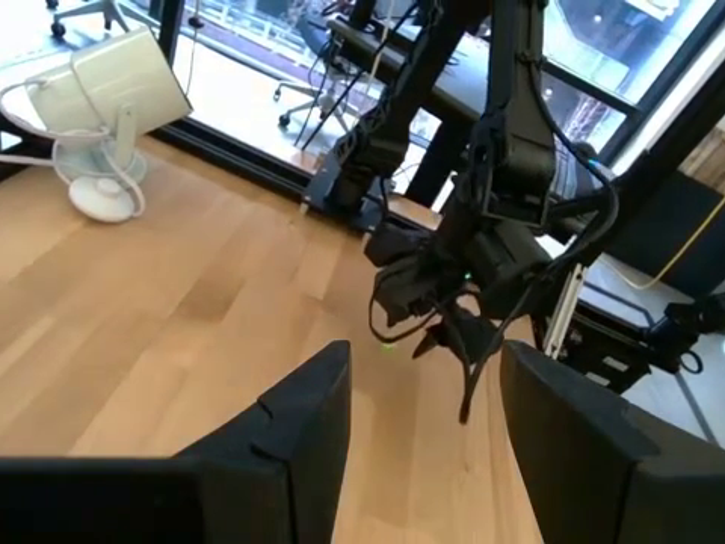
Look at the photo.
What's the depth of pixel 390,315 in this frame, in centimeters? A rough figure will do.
Around 53 cm
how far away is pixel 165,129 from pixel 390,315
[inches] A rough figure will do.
Around 19 in
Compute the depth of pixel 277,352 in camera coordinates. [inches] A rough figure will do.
Around 22 in
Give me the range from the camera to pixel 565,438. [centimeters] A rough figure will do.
Around 7 cm
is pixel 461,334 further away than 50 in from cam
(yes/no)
No
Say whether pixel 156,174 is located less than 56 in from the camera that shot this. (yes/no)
Yes
